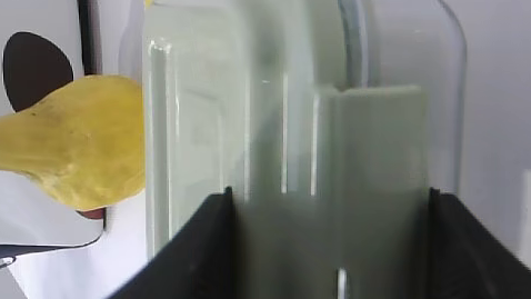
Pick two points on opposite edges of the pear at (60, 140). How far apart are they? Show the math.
True span ≈ 6.0 cm
Edge pixels: (60, 88), (60, 202)
Span in the image = 202 − 88 = 114 px
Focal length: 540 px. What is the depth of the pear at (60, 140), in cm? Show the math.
Distance = focal length × true span ÷ span in the image = 540 × 6.0 ÷ 114 = 28.4 cm
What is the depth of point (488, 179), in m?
0.15
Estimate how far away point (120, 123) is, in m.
0.28
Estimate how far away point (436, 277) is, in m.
0.10
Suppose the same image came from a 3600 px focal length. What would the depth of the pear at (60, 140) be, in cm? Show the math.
Distance = focal length × true span ÷ span in the image = 3600 × 6.0 ÷ 114 = 189.5 cm
